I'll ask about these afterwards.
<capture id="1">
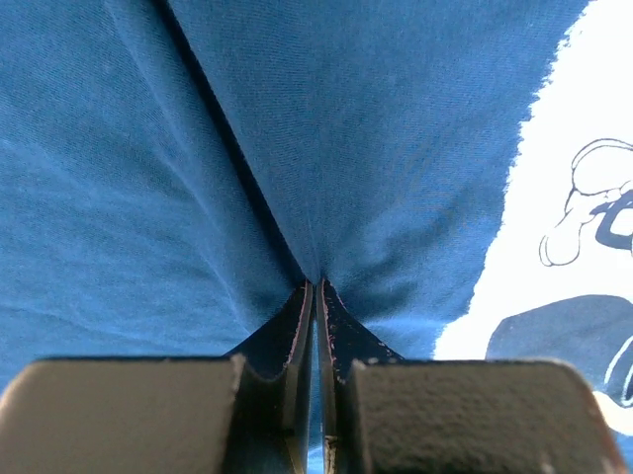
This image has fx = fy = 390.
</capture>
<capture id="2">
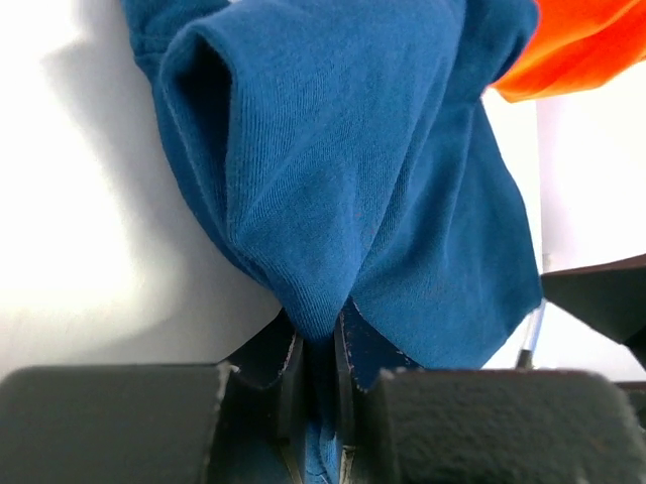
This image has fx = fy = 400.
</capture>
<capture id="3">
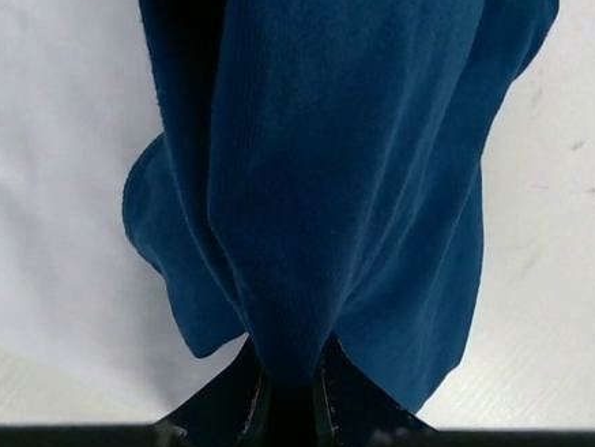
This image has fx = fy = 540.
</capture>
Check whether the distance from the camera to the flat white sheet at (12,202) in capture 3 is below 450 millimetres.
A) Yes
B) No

A) Yes

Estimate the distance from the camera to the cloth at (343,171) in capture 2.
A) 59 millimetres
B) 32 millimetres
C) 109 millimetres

C) 109 millimetres

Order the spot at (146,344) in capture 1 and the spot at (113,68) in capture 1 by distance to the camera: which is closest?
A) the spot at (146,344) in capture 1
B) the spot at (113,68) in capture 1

B) the spot at (113,68) in capture 1

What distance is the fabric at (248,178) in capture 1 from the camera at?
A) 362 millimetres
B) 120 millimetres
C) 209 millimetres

B) 120 millimetres

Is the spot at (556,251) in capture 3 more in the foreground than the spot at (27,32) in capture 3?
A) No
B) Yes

A) No

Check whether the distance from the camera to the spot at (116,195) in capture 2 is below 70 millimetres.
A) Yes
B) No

B) No

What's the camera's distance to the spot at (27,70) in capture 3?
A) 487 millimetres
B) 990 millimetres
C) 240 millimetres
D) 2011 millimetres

C) 240 millimetres

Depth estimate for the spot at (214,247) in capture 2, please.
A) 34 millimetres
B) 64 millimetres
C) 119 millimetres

C) 119 millimetres

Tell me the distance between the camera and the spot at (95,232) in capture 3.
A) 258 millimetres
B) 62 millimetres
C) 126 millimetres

A) 258 millimetres

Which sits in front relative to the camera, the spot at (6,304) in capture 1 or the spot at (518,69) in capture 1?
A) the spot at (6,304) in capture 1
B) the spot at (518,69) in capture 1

B) the spot at (518,69) in capture 1

